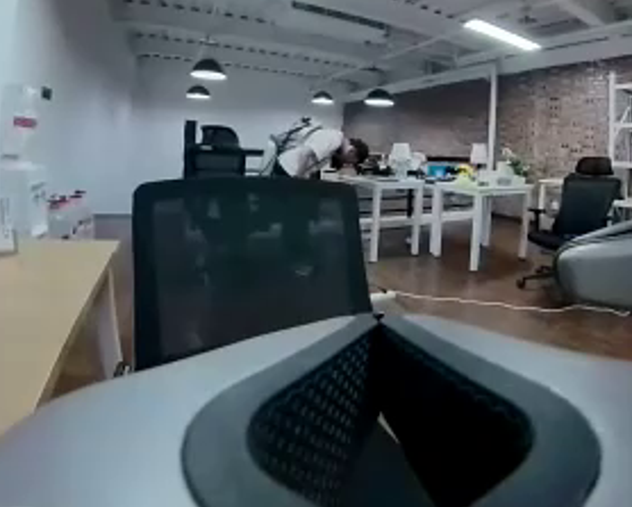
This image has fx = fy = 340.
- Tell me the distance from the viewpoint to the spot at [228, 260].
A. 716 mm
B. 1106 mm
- A
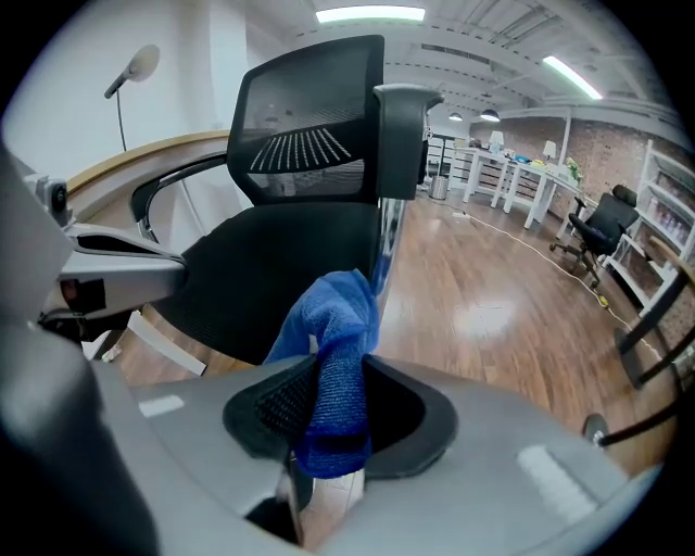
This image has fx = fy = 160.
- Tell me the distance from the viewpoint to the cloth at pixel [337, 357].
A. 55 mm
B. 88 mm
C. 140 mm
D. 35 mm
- B
